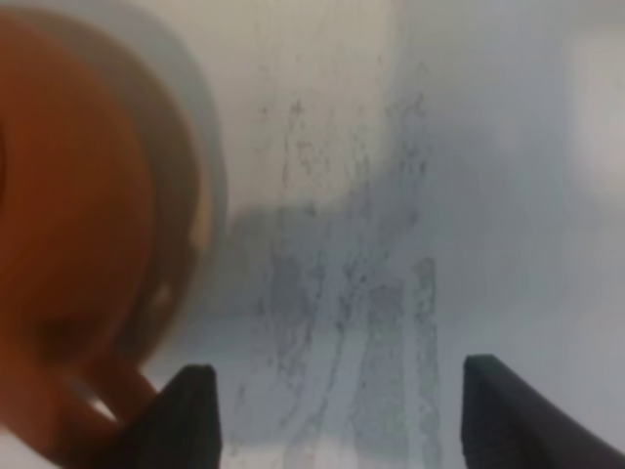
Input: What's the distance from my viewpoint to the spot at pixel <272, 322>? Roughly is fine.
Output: The distance from the camera to the spot at pixel <272, 322> is 16 cm.
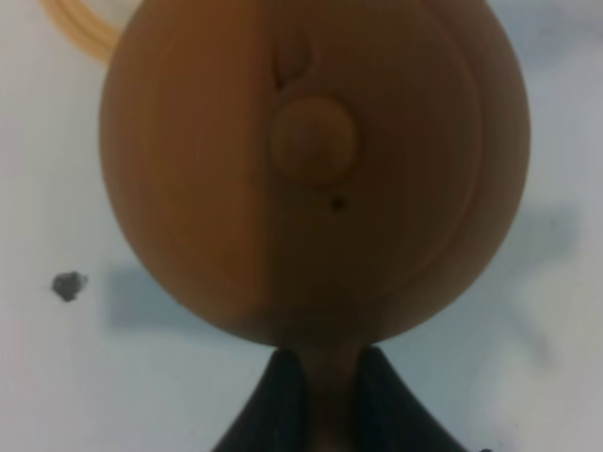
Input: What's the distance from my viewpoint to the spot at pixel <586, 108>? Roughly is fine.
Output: The distance from the camera to the spot at pixel <586, 108> is 26 cm.
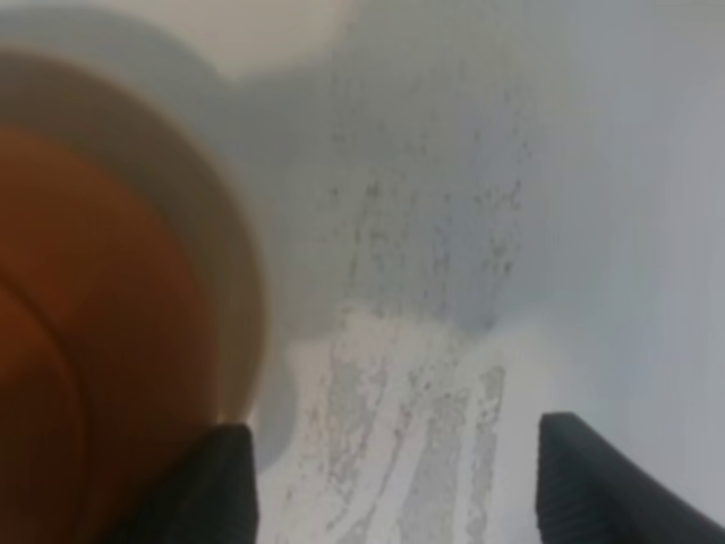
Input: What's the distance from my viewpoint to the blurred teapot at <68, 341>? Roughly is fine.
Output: The distance from the camera to the blurred teapot at <68, 341> is 10 cm.
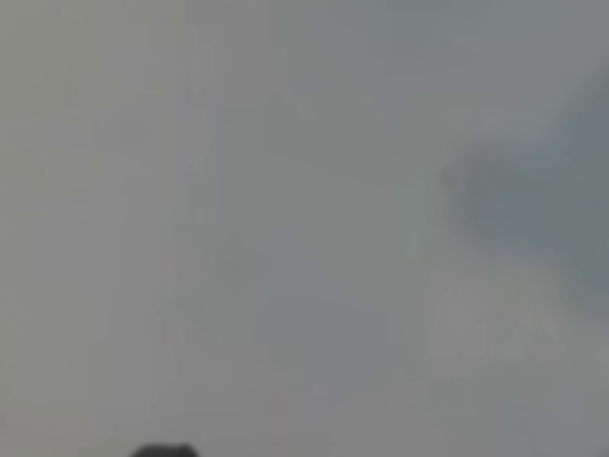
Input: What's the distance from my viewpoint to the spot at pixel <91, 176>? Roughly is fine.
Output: The distance from the camera to the spot at pixel <91, 176> is 31 cm.
